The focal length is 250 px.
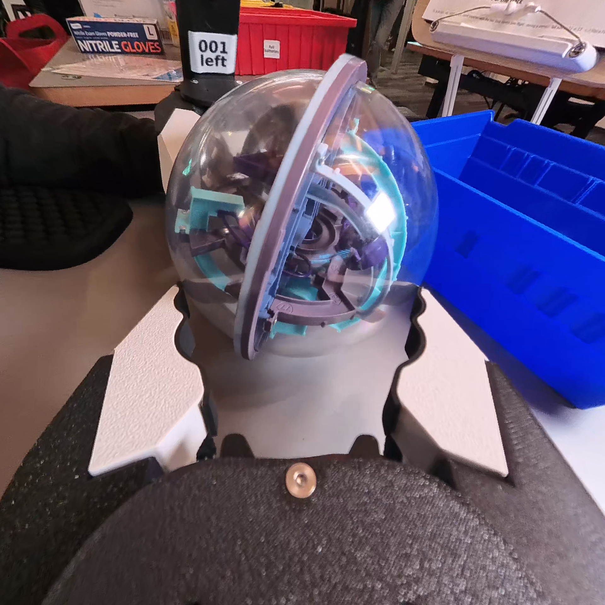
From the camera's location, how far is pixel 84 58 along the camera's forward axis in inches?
25.25

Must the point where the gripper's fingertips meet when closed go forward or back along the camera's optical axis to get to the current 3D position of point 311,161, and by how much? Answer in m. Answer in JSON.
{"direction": "back", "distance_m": 0.071}

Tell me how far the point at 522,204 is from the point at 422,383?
376 millimetres

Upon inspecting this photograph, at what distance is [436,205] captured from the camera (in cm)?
11.9

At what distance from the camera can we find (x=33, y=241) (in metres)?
0.24

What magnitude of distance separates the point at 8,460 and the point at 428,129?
1.472 ft

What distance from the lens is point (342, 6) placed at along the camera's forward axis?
2.88 metres

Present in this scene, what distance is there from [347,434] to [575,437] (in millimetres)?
160

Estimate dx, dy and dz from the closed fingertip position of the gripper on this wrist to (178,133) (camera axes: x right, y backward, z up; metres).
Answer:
(-0.087, -0.026, 0.105)

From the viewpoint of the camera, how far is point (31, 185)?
0.30 meters

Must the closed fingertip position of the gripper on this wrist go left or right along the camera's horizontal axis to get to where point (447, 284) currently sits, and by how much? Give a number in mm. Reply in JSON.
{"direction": "right", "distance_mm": 137}

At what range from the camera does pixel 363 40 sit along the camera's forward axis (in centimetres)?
260.9

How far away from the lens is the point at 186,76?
0.23m

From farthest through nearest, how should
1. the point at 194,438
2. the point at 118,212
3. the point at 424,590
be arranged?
the point at 118,212 → the point at 194,438 → the point at 424,590

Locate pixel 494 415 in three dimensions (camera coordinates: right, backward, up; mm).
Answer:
(50, -66, -29)

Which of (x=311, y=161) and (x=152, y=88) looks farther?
(x=152, y=88)

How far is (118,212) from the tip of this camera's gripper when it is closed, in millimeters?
264

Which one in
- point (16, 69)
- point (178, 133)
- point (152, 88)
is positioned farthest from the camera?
point (16, 69)

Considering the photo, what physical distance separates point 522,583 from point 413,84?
18.357 ft

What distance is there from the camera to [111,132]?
0.28 m

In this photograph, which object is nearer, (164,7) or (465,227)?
(465,227)

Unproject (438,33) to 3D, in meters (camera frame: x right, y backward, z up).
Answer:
(0.188, -0.351, 0.371)

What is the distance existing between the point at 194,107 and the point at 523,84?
6.182 feet

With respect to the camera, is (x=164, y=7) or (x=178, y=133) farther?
(x=164, y=7)

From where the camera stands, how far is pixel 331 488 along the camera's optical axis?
0.158 feet

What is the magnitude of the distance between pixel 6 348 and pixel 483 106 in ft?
15.65

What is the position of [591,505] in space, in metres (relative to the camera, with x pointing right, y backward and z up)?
(0.057, -0.050, -0.040)
